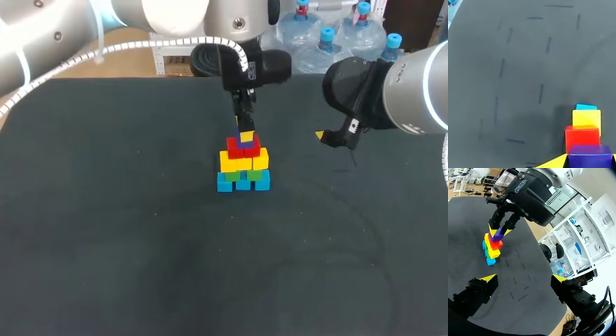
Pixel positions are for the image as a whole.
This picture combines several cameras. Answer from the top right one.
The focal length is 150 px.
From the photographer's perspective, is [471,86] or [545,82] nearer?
[545,82]

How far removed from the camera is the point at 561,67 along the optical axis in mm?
254

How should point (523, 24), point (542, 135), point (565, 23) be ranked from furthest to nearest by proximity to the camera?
point (523, 24) > point (565, 23) > point (542, 135)

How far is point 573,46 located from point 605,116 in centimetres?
13.6

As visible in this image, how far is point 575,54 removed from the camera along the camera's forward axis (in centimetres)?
25.2

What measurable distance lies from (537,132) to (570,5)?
9.99 inches

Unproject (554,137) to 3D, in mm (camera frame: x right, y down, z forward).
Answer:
(35, 90, 238)

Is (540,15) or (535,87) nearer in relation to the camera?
(535,87)

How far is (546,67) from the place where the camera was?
26.1 centimetres

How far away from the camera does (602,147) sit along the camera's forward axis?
10.3 cm

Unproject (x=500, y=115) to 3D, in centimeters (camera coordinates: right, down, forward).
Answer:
(-6.0, 5.4, 27.0)

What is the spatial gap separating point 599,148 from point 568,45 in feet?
0.65

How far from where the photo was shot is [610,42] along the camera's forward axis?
23.9 centimetres

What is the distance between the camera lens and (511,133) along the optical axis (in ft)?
0.85

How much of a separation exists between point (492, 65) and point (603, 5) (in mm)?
253

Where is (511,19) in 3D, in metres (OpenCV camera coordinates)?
(-0.054, -0.135, 0.301)

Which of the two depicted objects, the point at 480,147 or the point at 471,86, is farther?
the point at 471,86

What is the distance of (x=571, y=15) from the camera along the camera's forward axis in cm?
26.8

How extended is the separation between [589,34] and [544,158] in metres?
0.24

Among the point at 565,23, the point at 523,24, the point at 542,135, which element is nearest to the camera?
the point at 542,135

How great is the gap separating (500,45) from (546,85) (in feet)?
0.43

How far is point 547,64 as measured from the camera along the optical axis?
0.26 meters

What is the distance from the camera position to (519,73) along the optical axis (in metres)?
0.27
